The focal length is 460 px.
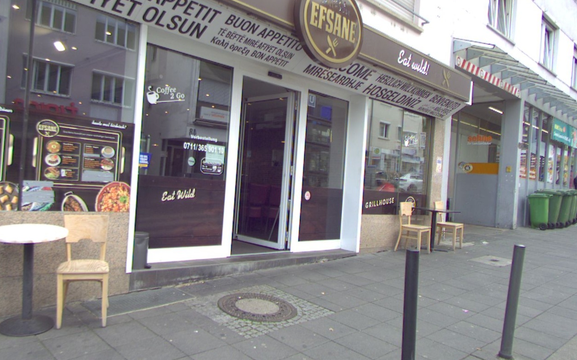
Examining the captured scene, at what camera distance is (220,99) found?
31.4 feet

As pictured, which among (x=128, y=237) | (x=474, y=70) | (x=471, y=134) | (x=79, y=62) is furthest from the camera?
(x=471, y=134)

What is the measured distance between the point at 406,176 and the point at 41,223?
7.50 m

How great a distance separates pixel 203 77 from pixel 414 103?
3.80 m

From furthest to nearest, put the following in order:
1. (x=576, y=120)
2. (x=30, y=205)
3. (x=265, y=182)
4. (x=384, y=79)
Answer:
(x=576, y=120), (x=265, y=182), (x=384, y=79), (x=30, y=205)

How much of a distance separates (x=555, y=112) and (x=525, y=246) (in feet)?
23.0

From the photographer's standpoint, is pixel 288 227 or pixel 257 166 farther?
pixel 257 166

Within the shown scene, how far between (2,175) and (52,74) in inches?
180

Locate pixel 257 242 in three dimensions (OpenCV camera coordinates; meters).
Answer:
(-0.49, 0.94, 7.05)

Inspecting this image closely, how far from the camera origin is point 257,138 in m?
12.4

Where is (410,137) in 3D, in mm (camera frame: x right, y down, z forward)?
(2216, -763, 8764)

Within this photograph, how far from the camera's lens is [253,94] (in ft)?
29.2

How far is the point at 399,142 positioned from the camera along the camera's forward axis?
8.47 m

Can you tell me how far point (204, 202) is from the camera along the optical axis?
17.9ft

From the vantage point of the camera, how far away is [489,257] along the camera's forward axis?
26.9 ft

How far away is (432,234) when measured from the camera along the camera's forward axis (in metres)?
9.09

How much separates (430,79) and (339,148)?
1.81m

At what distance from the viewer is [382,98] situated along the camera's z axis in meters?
8.05

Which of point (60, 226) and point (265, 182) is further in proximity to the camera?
point (265, 182)

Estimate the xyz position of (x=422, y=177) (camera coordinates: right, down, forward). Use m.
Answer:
(2.62, -0.05, 9.50)

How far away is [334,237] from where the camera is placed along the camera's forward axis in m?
7.49

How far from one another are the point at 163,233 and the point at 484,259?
548 cm

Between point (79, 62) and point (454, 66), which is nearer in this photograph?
point (79, 62)
